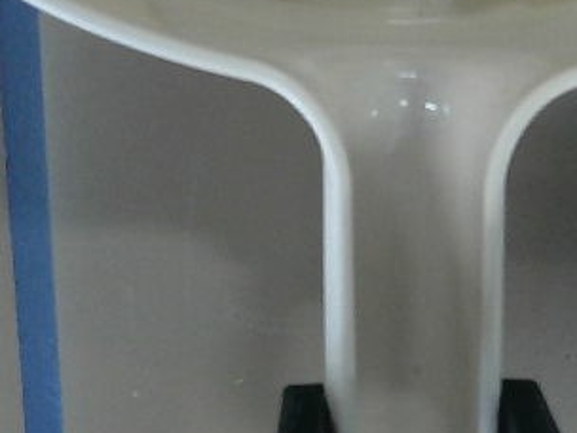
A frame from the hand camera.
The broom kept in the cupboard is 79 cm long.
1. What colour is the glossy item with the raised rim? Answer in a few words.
off-white
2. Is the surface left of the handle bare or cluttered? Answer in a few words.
mostly bare
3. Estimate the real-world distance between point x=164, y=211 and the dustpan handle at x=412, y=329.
Approximately 0.08 meters.
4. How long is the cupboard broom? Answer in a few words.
79 cm
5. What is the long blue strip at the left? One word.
tape
